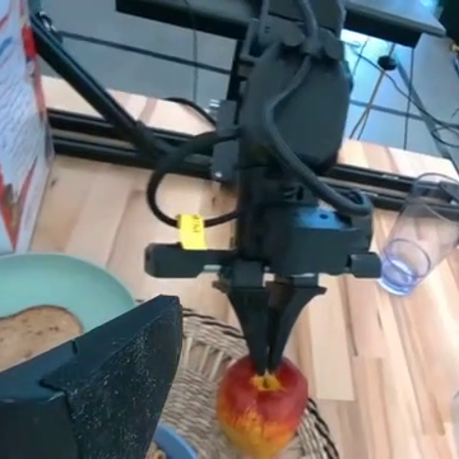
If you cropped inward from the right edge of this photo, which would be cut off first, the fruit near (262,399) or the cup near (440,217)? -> The cup
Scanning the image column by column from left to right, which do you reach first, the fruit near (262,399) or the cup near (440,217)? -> The fruit
